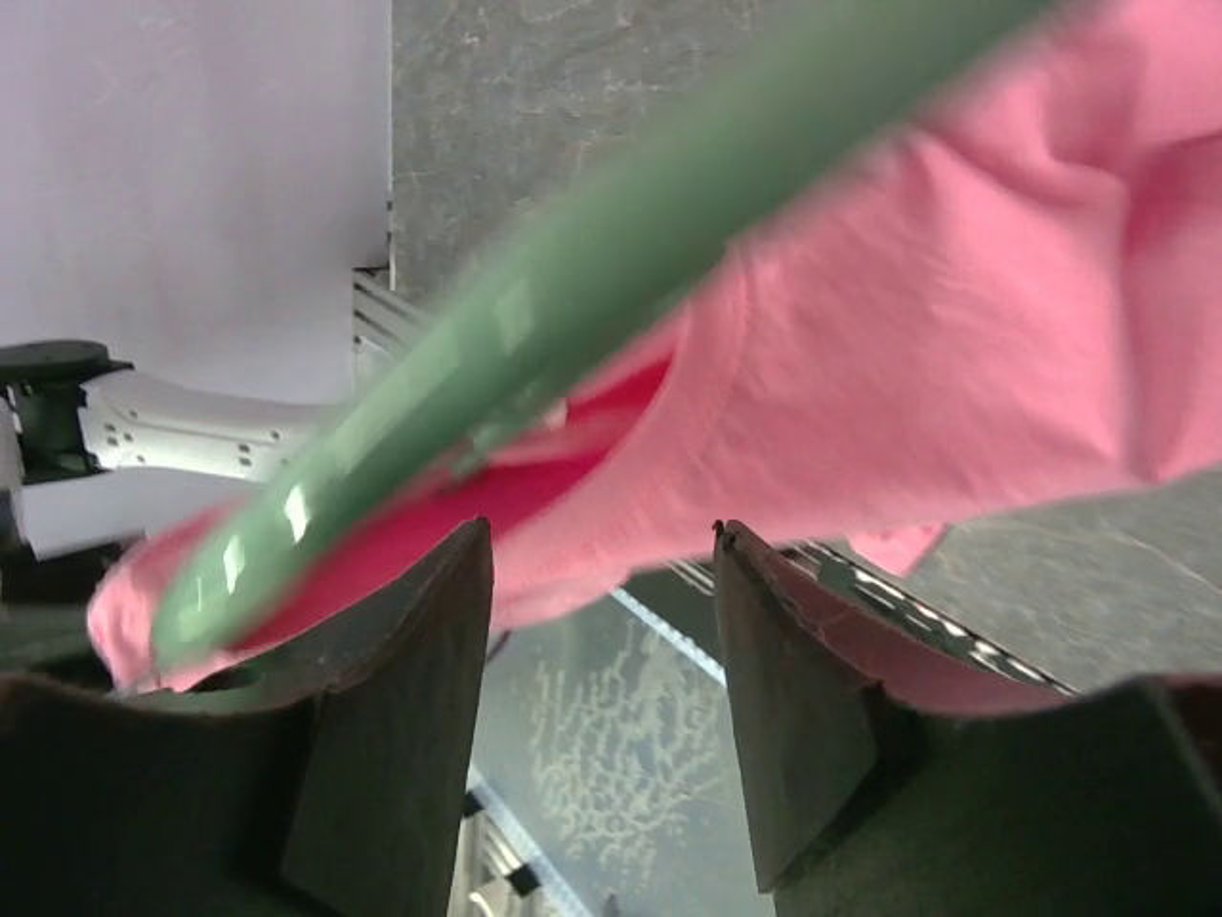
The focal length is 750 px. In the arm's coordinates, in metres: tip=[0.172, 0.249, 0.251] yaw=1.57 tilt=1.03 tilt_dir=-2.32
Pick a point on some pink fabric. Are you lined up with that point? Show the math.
Pink fabric: pixel (1062, 363)
Spot straight below the gripper: (1063, 402)
Offset right in the picture ≈ 0.017 m
Offset up in the picture ≈ 0.022 m
Picture right, in the arm's axes = (cos(yaw), sin(yaw)) = (cos(1.57), sin(1.57)) = (0.001, 1.000)
Picture up, in the arm's axes = (-sin(yaw), cos(yaw)) = (-1.000, 0.001)
Move = offset right · picture right + offset up · picture up = 0.017 · (0.001, 1.000) + 0.022 · (-1.000, 0.001) = (-0.022, 0.017) m
New position = tip + move = (0.172, 0.249) + (-0.022, 0.017) = (0.150, 0.266) m
Length of the move = √((-0.022)² + 0.017²) = 0.028 m
Lined up (within 0.02 m)? 0.028 ≥ 0.02, so no
